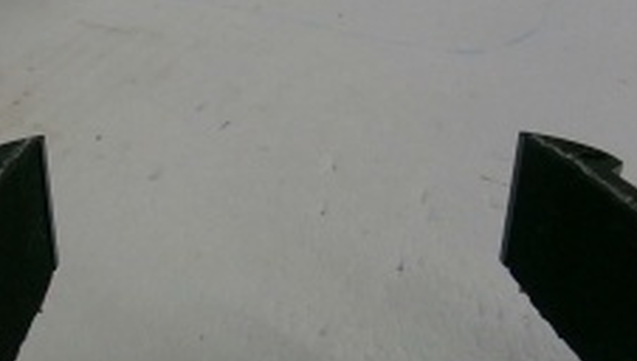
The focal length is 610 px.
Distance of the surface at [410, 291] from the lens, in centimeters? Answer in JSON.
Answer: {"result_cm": 15.9}
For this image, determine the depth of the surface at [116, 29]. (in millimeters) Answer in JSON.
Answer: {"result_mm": 263}
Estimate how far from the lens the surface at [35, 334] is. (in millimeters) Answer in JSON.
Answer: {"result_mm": 146}
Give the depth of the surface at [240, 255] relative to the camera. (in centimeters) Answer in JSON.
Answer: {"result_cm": 16.7}
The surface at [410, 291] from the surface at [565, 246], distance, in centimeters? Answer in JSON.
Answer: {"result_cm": 6.9}
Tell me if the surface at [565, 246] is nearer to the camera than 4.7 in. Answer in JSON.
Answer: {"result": true}
